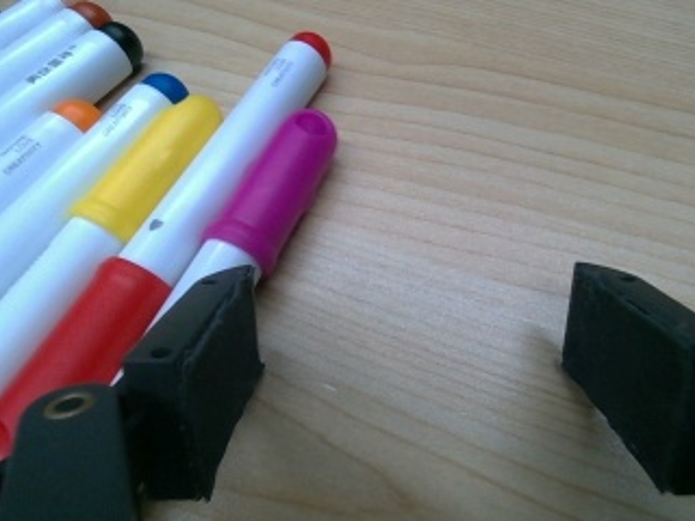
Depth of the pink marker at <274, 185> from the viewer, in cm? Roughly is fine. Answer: 11 cm
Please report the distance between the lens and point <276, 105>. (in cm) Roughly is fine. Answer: 13 cm
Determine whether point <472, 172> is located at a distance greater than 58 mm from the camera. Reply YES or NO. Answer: YES
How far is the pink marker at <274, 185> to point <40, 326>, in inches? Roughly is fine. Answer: 2 in
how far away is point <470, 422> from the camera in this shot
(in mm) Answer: 98 mm
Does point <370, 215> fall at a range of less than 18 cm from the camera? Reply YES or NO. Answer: YES
